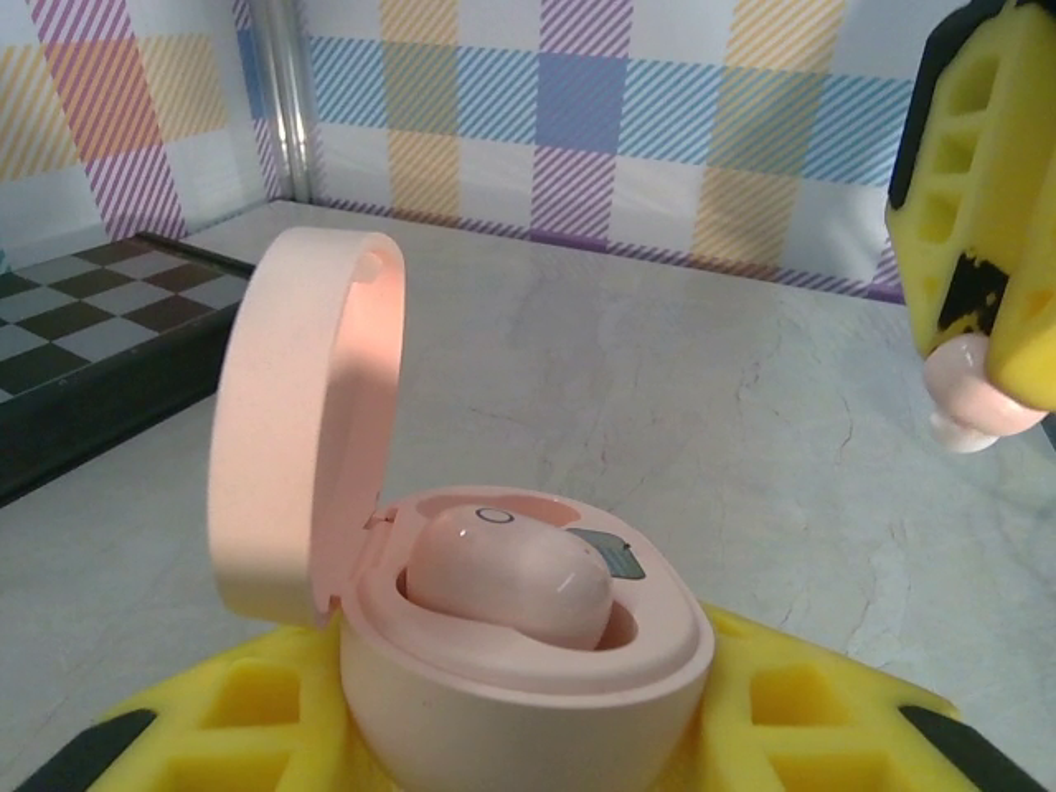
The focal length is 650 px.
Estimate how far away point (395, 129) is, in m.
0.720
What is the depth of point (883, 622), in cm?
26.9
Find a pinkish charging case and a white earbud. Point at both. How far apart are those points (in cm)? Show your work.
Pinkish charging case: pixel (464, 705), depth: about 5.2 cm
White earbud: pixel (489, 565), depth: about 6.1 cm
Gap across the image: about 0.9 cm
Depth gap = 6.1 - 5.2 = 0.9 cm
Total distance = sqrt(gap across the image^2 + depth gap^2) = sqrt(0.9^2 + 0.9^2) = 1.3 cm
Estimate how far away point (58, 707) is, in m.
0.226
